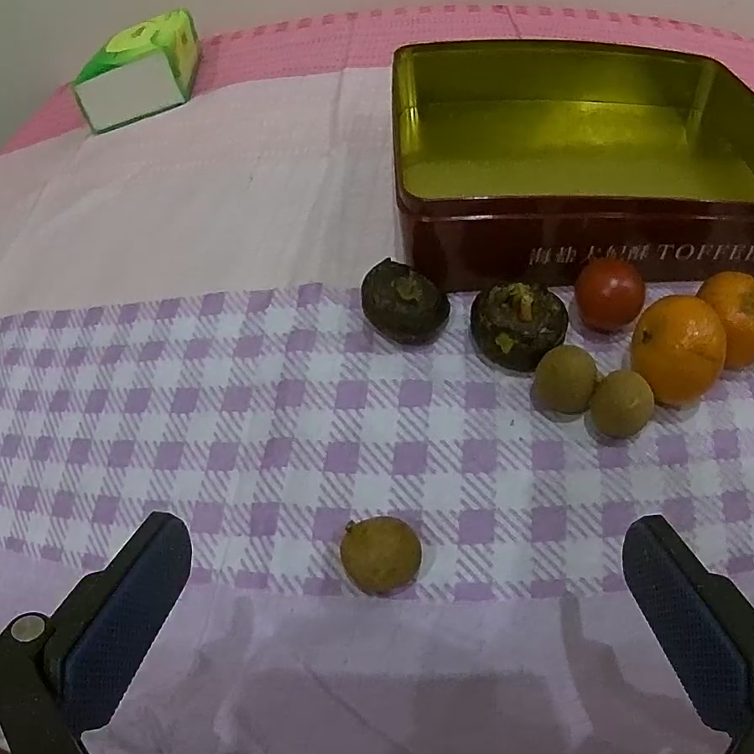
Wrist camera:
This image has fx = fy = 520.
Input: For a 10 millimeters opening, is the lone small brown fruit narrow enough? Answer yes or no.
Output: no
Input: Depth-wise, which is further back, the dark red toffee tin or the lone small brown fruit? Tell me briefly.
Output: The dark red toffee tin, I'd say.
